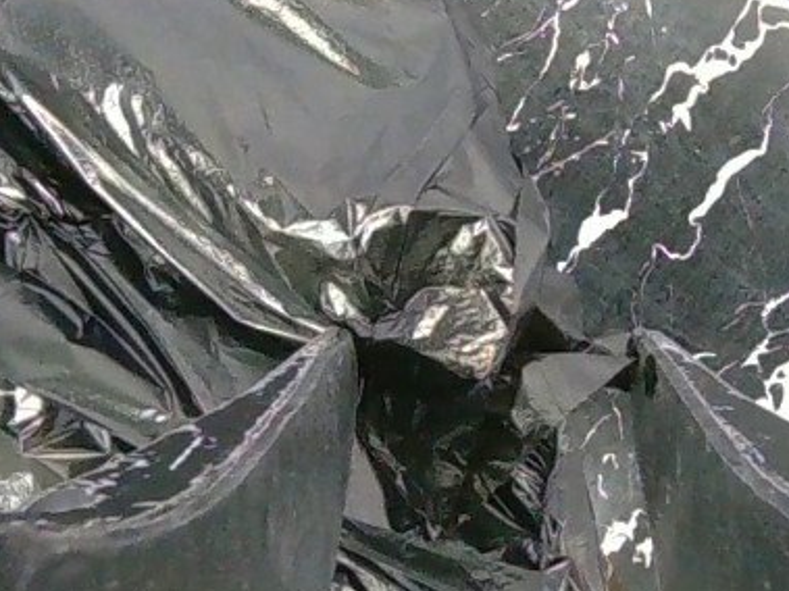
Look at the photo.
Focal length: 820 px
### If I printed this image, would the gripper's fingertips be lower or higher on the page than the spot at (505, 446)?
higher

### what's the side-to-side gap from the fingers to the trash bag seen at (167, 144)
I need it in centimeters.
left by 5.6

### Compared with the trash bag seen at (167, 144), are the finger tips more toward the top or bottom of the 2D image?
bottom

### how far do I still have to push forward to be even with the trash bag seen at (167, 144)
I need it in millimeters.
22

